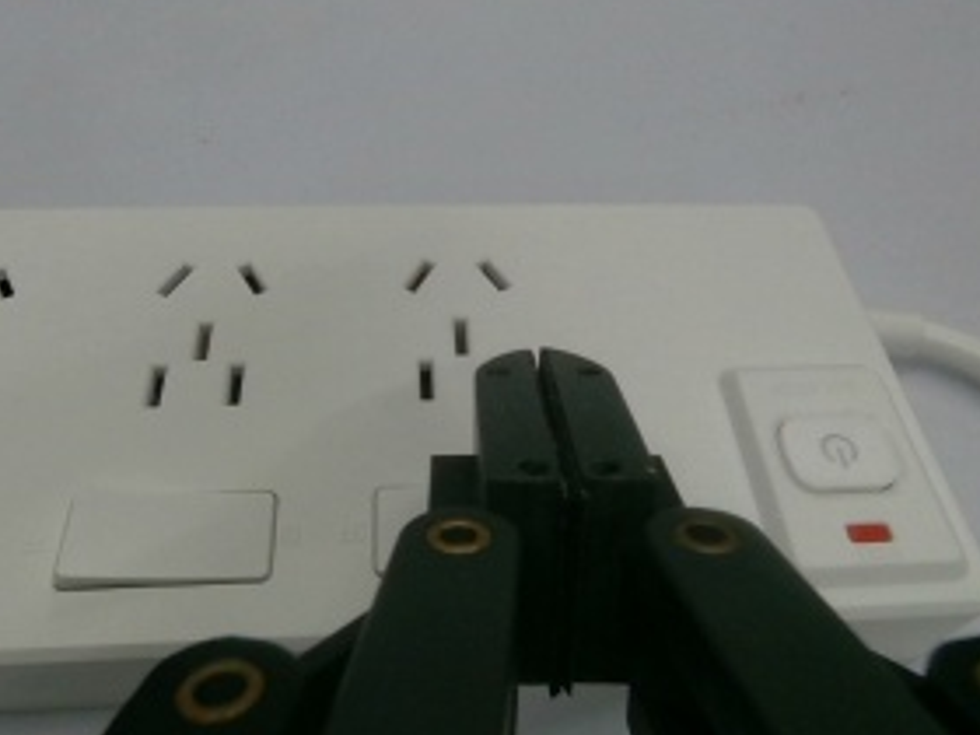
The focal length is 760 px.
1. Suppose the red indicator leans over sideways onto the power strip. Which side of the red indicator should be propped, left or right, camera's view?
left
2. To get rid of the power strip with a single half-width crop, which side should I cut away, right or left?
left
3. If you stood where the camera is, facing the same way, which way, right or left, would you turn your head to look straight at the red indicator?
right
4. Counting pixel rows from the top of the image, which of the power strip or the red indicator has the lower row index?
the power strip
